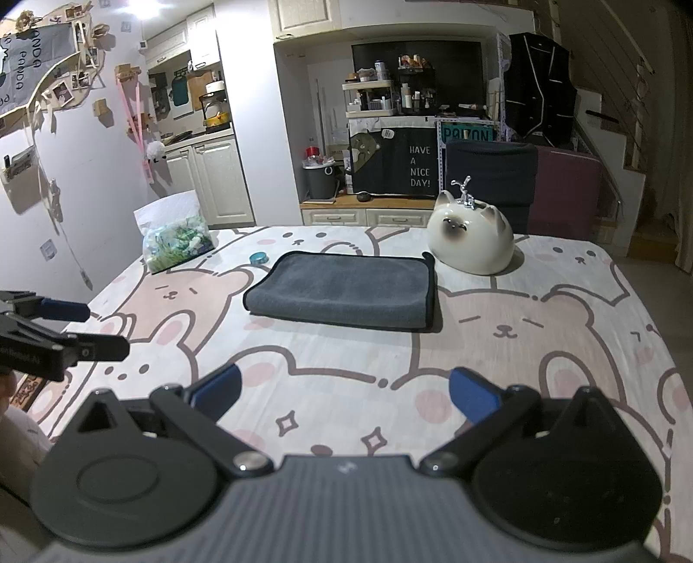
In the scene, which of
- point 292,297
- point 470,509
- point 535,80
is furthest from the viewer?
point 535,80

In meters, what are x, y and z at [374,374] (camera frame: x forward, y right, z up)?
(0.398, 0.035, -0.101)

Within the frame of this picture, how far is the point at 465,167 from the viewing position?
1.130 meters

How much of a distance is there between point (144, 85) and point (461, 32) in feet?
6.319

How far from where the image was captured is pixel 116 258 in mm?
982

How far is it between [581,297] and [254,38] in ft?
7.750

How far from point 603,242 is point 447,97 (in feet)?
5.255

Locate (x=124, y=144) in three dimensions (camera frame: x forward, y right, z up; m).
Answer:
(0.922, -0.854, 0.578)

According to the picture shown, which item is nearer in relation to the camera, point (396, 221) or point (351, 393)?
point (351, 393)

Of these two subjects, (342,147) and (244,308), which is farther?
(342,147)

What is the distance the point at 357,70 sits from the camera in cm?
200.7

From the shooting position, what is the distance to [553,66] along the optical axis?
1247mm

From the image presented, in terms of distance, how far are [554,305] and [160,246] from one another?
83.3 centimetres

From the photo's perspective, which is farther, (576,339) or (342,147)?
(342,147)

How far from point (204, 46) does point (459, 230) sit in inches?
98.00

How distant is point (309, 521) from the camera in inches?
1.63

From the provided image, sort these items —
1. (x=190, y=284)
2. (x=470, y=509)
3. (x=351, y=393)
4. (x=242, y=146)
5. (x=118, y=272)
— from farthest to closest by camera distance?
1. (x=242, y=146)
2. (x=118, y=272)
3. (x=190, y=284)
4. (x=351, y=393)
5. (x=470, y=509)

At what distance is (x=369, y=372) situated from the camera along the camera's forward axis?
1.315 feet

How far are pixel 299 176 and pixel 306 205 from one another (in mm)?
236

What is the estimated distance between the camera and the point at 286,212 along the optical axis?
2.461 meters

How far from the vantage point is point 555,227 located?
5.584 ft

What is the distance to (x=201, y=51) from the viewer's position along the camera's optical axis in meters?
1.752

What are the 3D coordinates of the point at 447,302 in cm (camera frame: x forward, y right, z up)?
(49.6, 15.9, -1.2)
